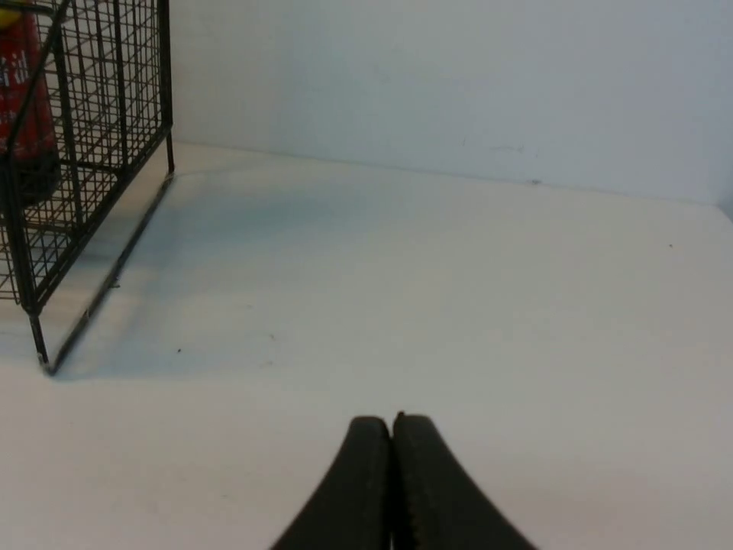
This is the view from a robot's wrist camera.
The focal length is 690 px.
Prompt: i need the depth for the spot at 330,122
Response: Around 56.1 centimeters.

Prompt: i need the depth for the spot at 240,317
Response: Around 38.5 centimeters.

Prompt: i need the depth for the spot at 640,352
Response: Around 39.6 centimeters.

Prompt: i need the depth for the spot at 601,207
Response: Around 55.8 centimeters.

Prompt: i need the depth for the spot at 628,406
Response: Around 35.5 centimeters.

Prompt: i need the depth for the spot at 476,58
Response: Around 52.7 centimeters.

